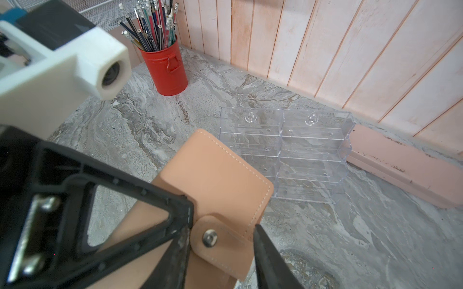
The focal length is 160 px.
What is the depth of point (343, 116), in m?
0.370
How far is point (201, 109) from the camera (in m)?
0.413
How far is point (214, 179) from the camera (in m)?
0.103
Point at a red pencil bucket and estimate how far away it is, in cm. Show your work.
Position in the image: (164, 62)
Edges: (160, 51), (172, 95)
Size in pixels = √((172 - 160)² + (95 - 51)²) = 46 px
Physical size ≈ 10.8 cm
Distance from the camera = focal length × physical size / size in pixels = 160 × 10.8 / 46 = 37.6 cm
